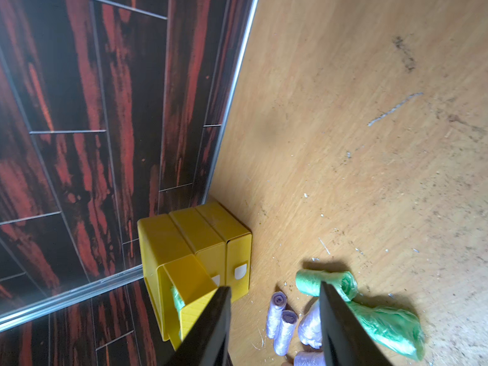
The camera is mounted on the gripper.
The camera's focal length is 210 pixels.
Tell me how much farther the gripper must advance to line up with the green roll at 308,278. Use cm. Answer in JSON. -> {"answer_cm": 19.1}
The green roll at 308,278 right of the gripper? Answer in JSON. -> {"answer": true}
